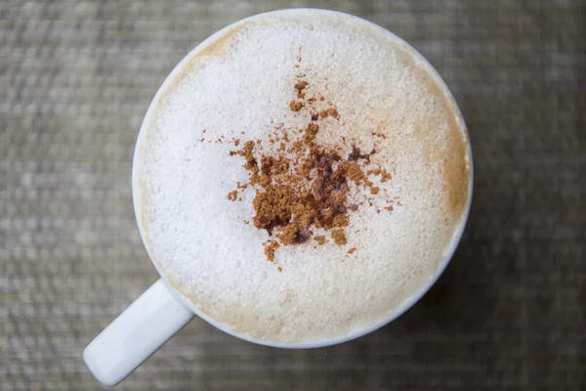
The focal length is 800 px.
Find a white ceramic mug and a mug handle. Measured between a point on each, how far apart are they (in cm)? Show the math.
White ceramic mug: at (180, 309), depth ≈ 21.4 cm
Mug handle: at (136, 334), depth ≈ 21.3 cm
Offset across the image ≈ 1.3 cm
Depth offset = 21.4 - 21.3 = 0.1 cm
Distance = √(offset across the image² + depth offset²) = √(1.3² + 0.1²) = 1.3 cm
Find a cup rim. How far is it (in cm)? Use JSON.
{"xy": [352, 333], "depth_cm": 20.9}
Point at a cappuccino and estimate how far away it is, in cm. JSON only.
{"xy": [320, 189], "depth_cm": 20.7}
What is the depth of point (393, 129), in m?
0.207
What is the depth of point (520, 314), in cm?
27.5
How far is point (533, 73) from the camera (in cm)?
27.7
